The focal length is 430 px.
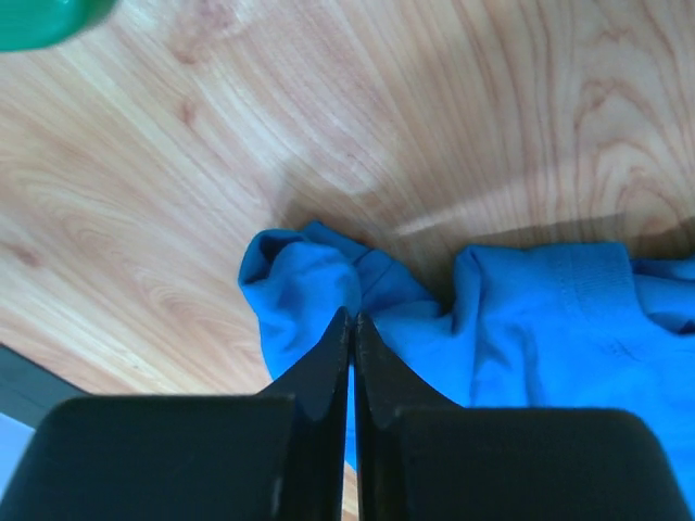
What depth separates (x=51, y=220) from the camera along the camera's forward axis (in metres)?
0.19

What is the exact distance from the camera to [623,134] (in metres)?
0.12

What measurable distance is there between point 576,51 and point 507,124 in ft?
0.08

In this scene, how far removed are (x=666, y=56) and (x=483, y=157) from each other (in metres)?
0.05

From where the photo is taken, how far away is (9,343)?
28.9 cm

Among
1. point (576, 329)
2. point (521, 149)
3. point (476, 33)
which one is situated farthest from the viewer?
point (576, 329)

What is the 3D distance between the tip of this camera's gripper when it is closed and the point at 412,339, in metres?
0.03

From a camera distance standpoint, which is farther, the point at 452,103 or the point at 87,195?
the point at 87,195

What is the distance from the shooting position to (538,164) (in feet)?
0.44

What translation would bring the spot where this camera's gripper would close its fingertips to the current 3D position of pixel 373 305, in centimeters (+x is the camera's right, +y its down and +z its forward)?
(0.8, -0.4, 1.4)

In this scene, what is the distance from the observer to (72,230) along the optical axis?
19.5cm

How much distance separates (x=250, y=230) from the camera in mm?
177

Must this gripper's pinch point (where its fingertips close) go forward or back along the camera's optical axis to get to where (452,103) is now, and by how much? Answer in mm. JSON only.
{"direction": "back", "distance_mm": 23}

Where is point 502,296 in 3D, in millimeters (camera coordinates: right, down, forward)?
(56, 13, 160)

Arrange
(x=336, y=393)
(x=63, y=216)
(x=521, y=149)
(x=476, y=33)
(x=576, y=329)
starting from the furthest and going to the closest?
(x=63, y=216) → (x=576, y=329) → (x=521, y=149) → (x=476, y=33) → (x=336, y=393)

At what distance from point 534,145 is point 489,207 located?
0.03m

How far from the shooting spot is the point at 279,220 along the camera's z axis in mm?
170

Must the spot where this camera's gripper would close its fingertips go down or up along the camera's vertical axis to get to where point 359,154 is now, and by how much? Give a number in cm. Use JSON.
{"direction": "up", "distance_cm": 5.7}

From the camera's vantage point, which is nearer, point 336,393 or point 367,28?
point 336,393

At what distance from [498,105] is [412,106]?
26mm

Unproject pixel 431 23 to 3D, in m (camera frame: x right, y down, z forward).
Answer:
(0.021, -0.064, 0.113)

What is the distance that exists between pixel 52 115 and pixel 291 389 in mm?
144

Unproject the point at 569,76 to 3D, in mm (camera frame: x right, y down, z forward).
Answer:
(59, -52, 116)

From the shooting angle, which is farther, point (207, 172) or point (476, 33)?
point (207, 172)

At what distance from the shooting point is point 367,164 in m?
0.15

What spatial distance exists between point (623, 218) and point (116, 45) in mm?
175

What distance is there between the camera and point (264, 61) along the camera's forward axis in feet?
0.42
